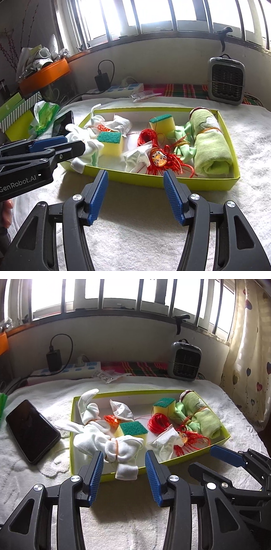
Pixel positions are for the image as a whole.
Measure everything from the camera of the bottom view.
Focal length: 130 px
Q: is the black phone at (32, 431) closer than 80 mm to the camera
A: no
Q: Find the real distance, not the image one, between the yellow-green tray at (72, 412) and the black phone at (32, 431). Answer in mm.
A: approx. 88 mm
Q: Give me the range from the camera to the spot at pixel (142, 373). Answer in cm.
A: approx. 42.9 cm
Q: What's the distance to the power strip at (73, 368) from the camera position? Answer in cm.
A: approx. 35.5 cm
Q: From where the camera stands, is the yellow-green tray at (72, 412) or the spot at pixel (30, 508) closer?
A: the spot at pixel (30, 508)
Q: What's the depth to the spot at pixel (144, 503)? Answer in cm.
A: approx. 14.0 cm
